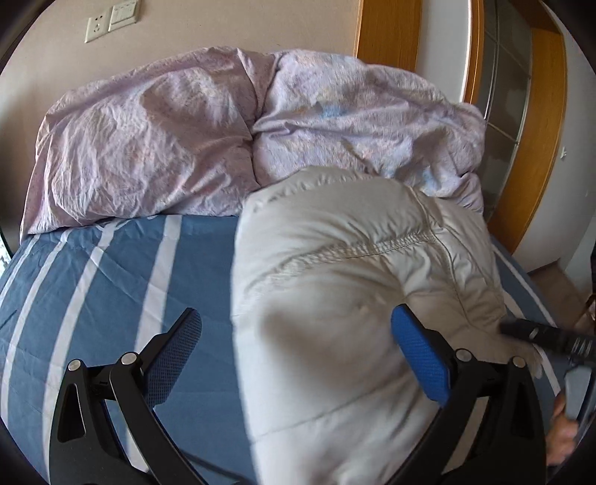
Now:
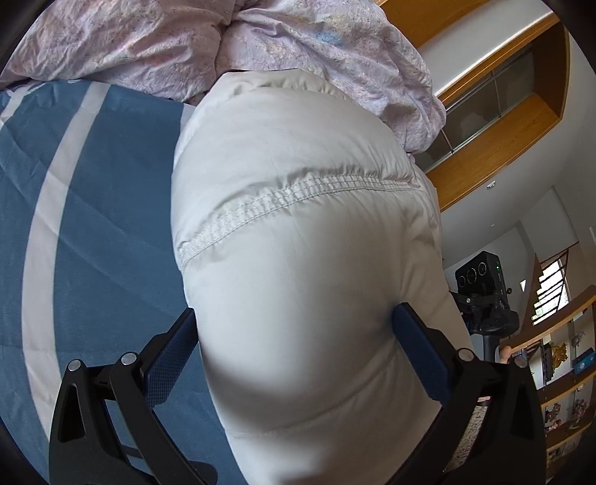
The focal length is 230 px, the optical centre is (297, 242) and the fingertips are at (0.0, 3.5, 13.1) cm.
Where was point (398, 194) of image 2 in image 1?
[391, 253]
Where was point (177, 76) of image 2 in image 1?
[228, 197]
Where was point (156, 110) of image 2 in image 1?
[223, 228]
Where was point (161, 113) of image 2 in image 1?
[227, 229]
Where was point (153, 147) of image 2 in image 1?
[226, 258]
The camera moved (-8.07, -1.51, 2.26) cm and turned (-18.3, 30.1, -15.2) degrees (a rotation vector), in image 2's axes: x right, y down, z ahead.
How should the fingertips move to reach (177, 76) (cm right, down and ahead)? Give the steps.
Match in image 1: (228, 197)
Lens distortion: too large to triangulate
Depth by eye ~ 18.3 cm
Right of the camera ~ -13.6 cm
Down from the camera ~ -18.9 cm
From the fingertips = (right, down, depth) - fingertips = (-13.6, -18.9, 18.3) - (0.0, 3.5, 13.1) = (-13.6, -22.4, 5.2) cm
Would the fingertips close on that exact spot? no
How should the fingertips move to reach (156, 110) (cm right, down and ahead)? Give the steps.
Match in image 1: (223, 228)
Lens distortion: too large to triangulate
Depth by eye ~ 18.8 cm
Right of the camera ~ -15.5 cm
Down from the camera ~ -14.5 cm
From the fingertips = (right, down, depth) - fingertips = (-15.5, -14.5, 18.8) - (0.0, 3.5, 13.1) = (-15.5, -18.0, 5.7) cm
Would the fingertips close on that exact spot? no
